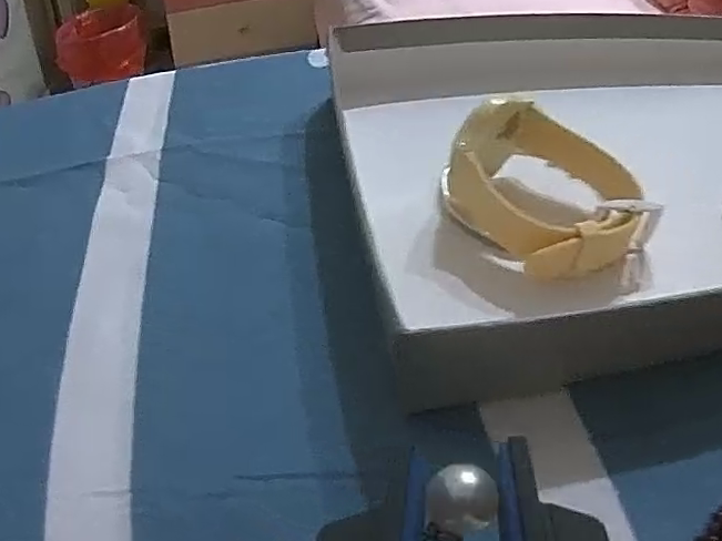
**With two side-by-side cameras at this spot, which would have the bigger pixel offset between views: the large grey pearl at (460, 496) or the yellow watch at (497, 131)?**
The large grey pearl.

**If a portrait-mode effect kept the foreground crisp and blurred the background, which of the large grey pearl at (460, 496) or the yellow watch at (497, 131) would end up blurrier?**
The yellow watch.

